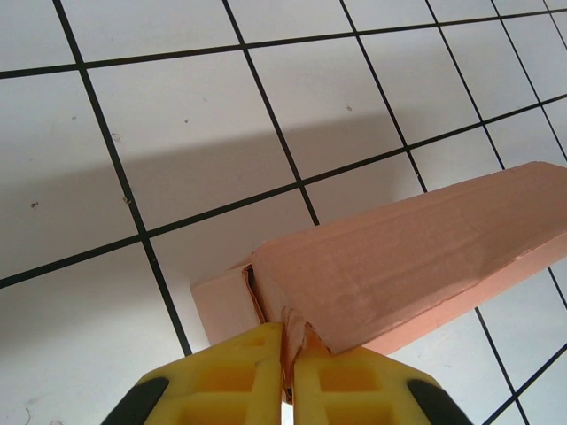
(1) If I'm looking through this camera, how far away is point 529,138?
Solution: 13.2 inches
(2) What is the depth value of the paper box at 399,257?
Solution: 3.9 inches
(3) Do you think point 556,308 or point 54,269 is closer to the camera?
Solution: point 54,269
